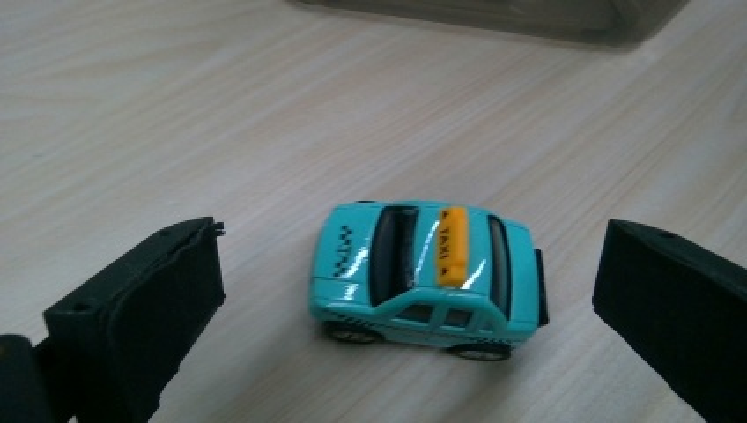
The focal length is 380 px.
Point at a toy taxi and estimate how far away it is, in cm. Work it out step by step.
Pixel: (427, 275)
Edge pixels: (311, 261), (545, 293)
Size in the image = sqrt((545 - 311)**2 + (293 - 261)**2) = 236 px
True size ~ 6.7 cm
Depth = focal length * true size / size in the image = 380 * 6.7 / 236 = 10.8 cm
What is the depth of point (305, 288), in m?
0.123
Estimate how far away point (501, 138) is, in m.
0.159
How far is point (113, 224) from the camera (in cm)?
12.9
